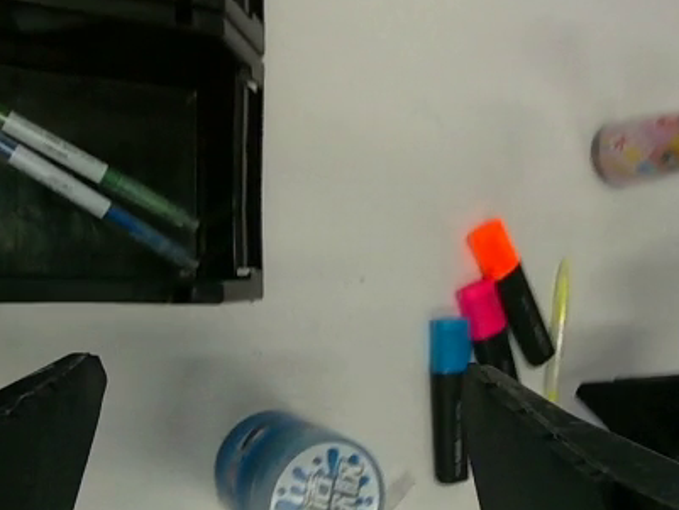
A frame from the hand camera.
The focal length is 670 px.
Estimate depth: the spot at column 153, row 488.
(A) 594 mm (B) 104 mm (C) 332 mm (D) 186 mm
(C) 332 mm

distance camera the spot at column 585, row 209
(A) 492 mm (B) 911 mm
(A) 492 mm

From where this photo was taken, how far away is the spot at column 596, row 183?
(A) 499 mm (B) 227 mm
(A) 499 mm

